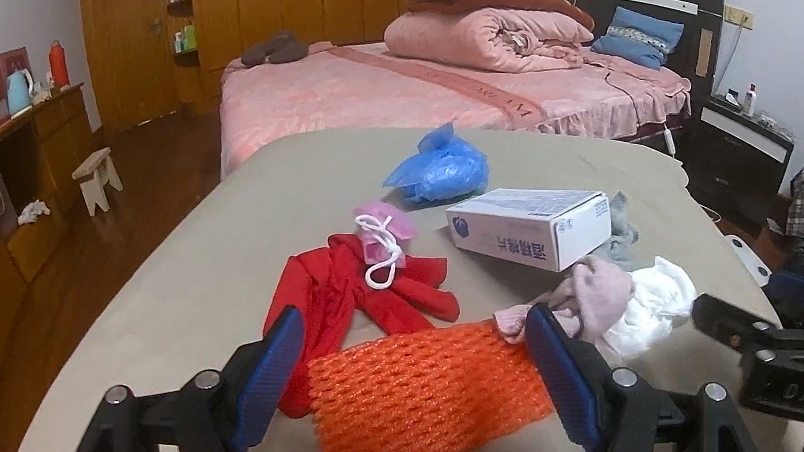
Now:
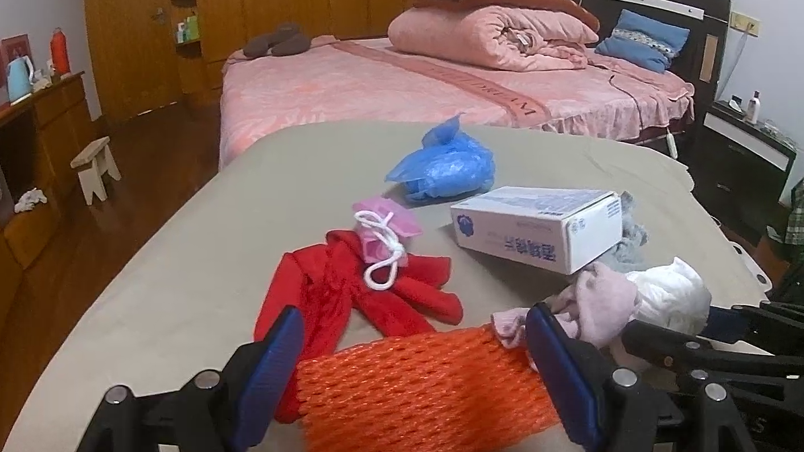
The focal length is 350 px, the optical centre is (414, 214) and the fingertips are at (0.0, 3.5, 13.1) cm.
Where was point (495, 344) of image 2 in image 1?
[494, 337]
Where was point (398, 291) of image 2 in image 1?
[397, 290]
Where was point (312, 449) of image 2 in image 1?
[324, 441]
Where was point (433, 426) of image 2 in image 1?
[437, 416]
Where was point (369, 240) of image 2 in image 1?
[369, 243]
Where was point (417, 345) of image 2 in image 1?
[420, 341]
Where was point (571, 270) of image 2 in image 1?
[560, 268]
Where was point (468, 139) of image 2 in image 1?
[463, 143]
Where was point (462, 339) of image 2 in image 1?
[461, 334]
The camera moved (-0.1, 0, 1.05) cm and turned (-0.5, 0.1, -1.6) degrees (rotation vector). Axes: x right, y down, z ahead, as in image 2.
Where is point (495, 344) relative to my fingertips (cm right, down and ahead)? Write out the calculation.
Match in image 1: (494, 337)
Lens distortion: small
With the camera's turn undone = (494, 337) rotated by (0.5, -0.1, 1.6) degrees = (490, 336)
Disparity in y = 336 − 344 = -8 px, too small to triangulate
Estimated depth ≈ 15.7 cm
Right of the camera ≈ 3.9 cm
Down from the camera ≈ 6.2 cm
From the fingertips = (right, down, depth) − fingertips = (3.9, 6.2, 15.7) − (0.0, 3.5, 13.1) = (3.9, 2.7, 2.6) cm
Would closing now pinch that exact spot? no
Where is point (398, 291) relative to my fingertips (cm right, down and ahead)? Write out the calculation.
Match in image 1: (397, 290)
Lens distortion: small
With the camera's turn undone = (397, 290) rotated by (0.5, -0.1, 1.6) degrees = (394, 286)
Disparity in y = 286 − 291 = -5 px, too small to triangulate
Estimated depth ≈ 19.0 cm
Right of the camera = (x − centre x) × depth ÷ focal length = (398 − 414) × 19.0 ÷ 350 = -0.9 cm
Down from the camera = (y − centre y) × depth ÷ focal length = (291 − 214) × 19.0 ÷ 350 = 4.2 cm
From the fingertips = (right, down, depth) − fingertips = (-0.9, 4.2, 19.0) − (0.0, 3.5, 13.1) = (-0.9, 0.7, 5.9) cm
Would closing now pinch that exact spot? no
